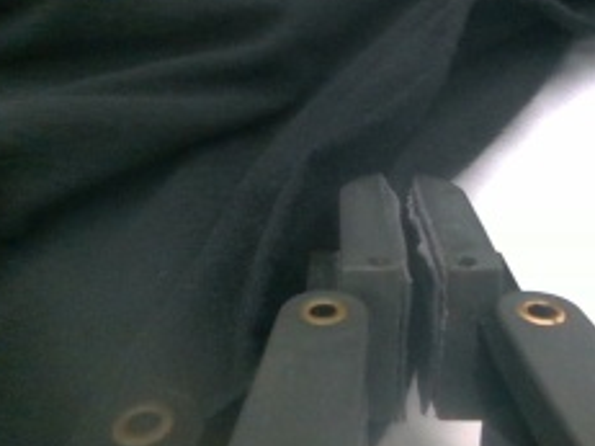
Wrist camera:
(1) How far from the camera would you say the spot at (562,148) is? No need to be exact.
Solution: Looking through the camera, the spot at (562,148) is about 0.12 meters away.
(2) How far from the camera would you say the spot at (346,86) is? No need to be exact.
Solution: Looking through the camera, the spot at (346,86) is about 0.12 meters away.
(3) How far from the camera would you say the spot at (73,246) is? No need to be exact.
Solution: Looking through the camera, the spot at (73,246) is about 0.11 meters away.
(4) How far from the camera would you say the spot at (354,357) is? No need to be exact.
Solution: Looking through the camera, the spot at (354,357) is about 0.06 meters away.
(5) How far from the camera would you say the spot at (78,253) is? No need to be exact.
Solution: Looking through the camera, the spot at (78,253) is about 0.11 meters away.
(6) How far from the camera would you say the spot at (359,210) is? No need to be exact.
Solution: Looking through the camera, the spot at (359,210) is about 0.09 meters away.
